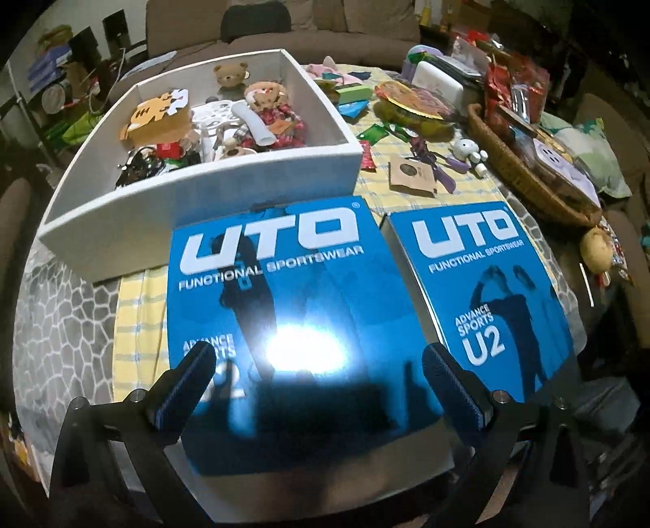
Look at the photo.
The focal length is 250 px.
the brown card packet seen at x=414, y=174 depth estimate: 29.0 cm.
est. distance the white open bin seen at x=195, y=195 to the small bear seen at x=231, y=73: 33.8 cm.
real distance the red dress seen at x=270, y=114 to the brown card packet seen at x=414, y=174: 22.7 cm.
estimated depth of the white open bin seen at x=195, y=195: 16.5 cm.
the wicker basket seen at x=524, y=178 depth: 26.8 cm.
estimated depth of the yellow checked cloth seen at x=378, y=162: 32.2 cm.
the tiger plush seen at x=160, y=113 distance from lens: 28.5 cm.
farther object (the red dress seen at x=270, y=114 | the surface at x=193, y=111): The surface at x=193, y=111.
